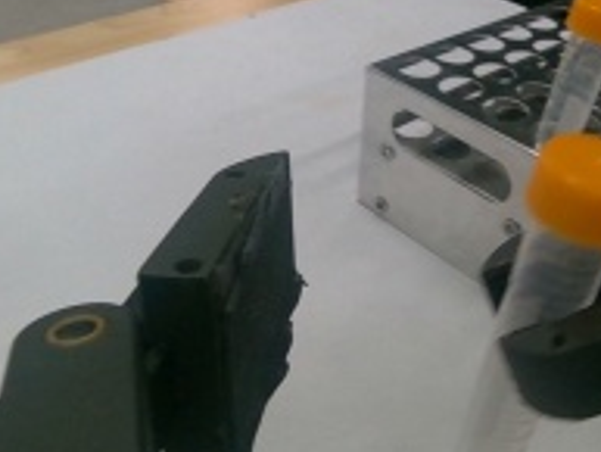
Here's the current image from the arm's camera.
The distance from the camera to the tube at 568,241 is 0.109 metres.
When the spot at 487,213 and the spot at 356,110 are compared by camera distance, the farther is the spot at 356,110.
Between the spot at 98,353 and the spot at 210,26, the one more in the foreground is the spot at 98,353.
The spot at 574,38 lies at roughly 0.215 metres from the camera.
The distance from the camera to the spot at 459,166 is 0.279 metres.
